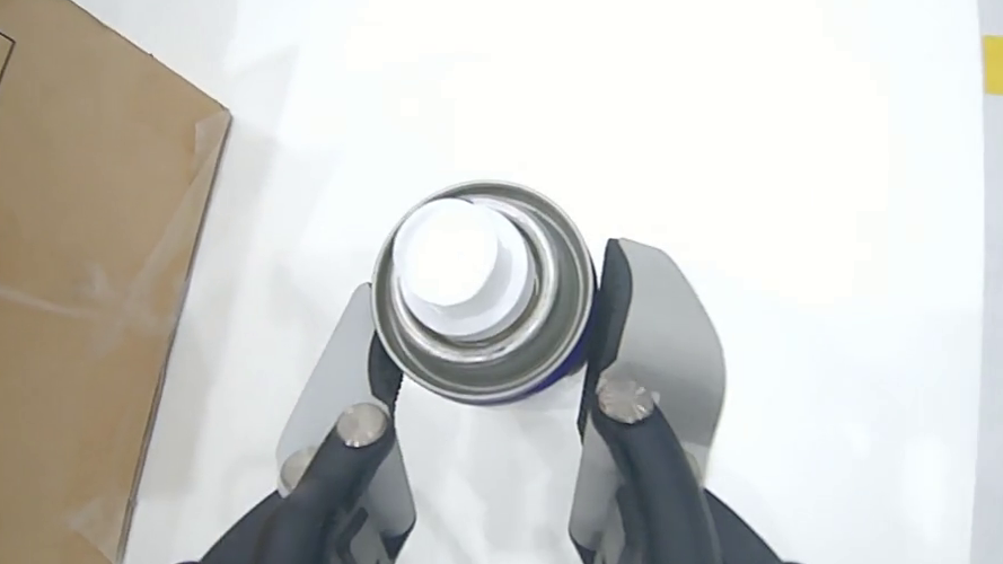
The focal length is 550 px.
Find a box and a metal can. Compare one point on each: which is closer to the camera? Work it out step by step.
Box: at (8, 175), depth ≈ 18.6 cm
Metal can: at (484, 283), depth ≈ 8.9 cm
Compare the depths: 8.9 < 18.6
Closer to the camera: metal can
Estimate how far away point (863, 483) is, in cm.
16.7
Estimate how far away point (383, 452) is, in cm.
8.6
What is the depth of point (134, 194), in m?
0.23
